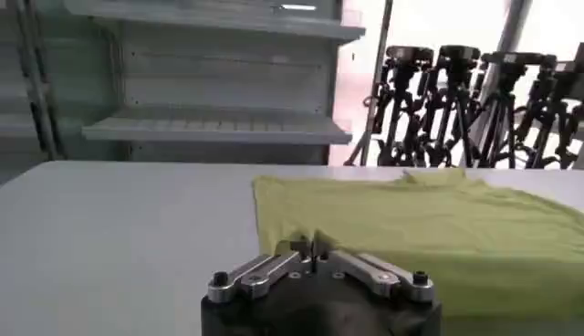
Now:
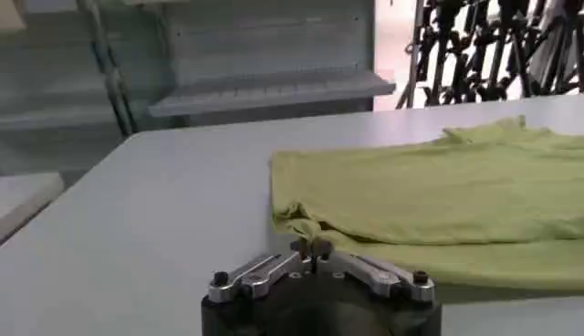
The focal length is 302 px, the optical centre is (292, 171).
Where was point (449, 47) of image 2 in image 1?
[403, 106]
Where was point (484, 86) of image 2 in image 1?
[432, 145]
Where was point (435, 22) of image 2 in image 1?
[392, 81]
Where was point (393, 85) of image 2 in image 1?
[350, 136]
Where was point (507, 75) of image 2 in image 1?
[452, 138]
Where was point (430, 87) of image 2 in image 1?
[384, 140]
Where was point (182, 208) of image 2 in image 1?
[69, 278]
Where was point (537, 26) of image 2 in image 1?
[477, 99]
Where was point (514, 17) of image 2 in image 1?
[459, 88]
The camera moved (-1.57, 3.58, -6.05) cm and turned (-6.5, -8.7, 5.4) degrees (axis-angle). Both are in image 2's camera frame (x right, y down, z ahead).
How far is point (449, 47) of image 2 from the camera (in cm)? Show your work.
In image 1: (403, 106)
Lens distortion: small
With the camera's turn undone = (403, 106) rotated by (6.5, 8.7, -5.4) degrees = (454, 49)
Shift in x = 454 − 449 = 5 px, too small to triangulate
Depth by eye ≈ 116.8 cm
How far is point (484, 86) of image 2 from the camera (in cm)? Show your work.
In image 1: (432, 145)
Lens distortion: small
With the camera's turn undone = (432, 145) rotated by (6.5, 8.7, -5.4) degrees = (491, 89)
Shift in x = 491 − 484 = 7 px, too small to triangulate
Depth by eye ≈ 126.7 cm
